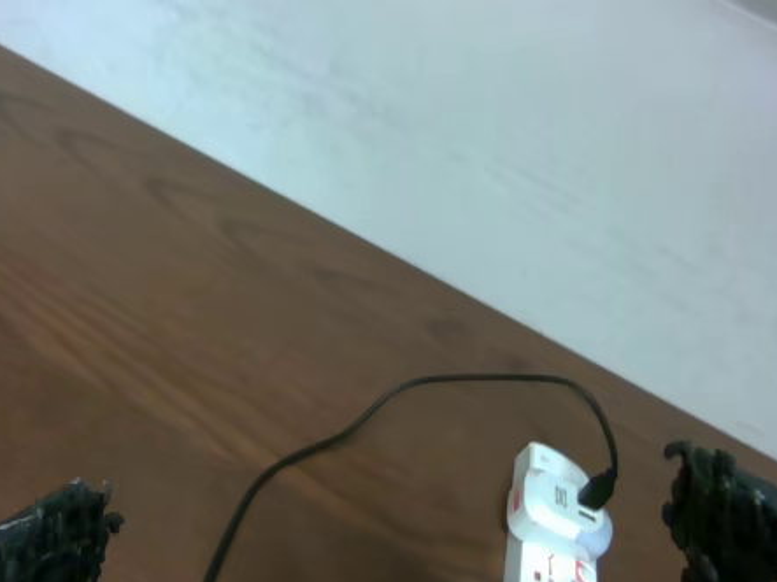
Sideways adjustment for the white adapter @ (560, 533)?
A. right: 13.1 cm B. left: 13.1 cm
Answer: A. right: 13.1 cm
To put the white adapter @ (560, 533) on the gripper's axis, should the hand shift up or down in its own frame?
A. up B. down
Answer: B. down
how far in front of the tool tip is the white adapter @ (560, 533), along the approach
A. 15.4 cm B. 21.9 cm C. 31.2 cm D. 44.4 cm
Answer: B. 21.9 cm
